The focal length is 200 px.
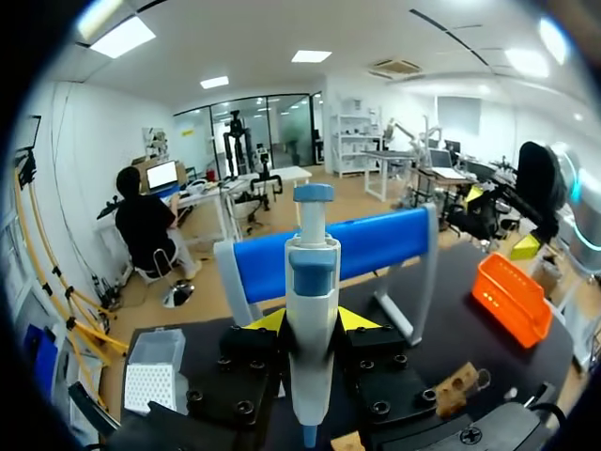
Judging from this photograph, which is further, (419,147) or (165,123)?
(165,123)

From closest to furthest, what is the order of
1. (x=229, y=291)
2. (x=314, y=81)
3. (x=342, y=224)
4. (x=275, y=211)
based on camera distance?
(x=229, y=291), (x=342, y=224), (x=275, y=211), (x=314, y=81)

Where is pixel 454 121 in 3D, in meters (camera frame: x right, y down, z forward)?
(4.130, -3.255, 3.902)

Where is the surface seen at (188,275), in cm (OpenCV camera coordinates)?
(-117.4, 39.3, 164.1)

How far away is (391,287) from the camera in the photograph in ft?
1.577

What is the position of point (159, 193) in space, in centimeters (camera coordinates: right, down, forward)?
(-137.6, -38.3, 140.9)

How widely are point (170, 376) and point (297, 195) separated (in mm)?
380

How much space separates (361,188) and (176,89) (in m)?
4.475

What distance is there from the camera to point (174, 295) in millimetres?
1434

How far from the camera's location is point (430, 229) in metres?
0.255

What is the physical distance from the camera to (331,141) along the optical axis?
4400 millimetres

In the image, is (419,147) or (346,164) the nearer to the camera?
(419,147)

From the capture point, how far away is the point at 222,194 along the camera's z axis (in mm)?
1492

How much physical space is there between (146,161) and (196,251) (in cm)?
204.1

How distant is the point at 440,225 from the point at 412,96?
4530 millimetres

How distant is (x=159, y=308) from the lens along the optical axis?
1307 millimetres

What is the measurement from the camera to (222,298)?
146.9cm

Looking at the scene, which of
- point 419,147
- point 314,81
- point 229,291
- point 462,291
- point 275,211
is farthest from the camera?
point 314,81

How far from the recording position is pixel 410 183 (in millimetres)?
3050

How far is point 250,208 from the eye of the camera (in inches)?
121.71

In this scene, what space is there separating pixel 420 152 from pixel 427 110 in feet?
13.321

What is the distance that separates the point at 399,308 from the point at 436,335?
11.6 cm

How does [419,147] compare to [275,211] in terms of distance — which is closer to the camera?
[419,147]
